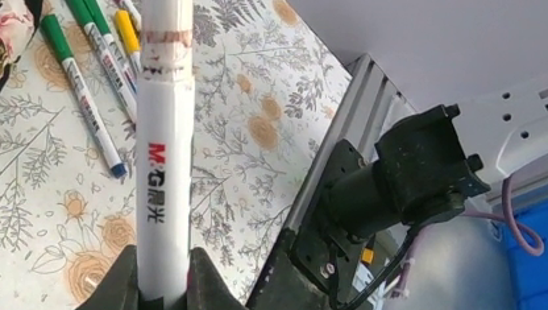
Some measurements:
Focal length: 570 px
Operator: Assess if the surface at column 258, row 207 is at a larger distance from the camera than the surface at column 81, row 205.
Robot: Yes.
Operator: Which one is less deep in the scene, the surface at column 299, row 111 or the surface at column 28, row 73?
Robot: The surface at column 28, row 73.
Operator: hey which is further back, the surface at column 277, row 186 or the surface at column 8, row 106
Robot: The surface at column 277, row 186.
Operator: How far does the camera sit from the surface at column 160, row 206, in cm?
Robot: 9.7 cm.
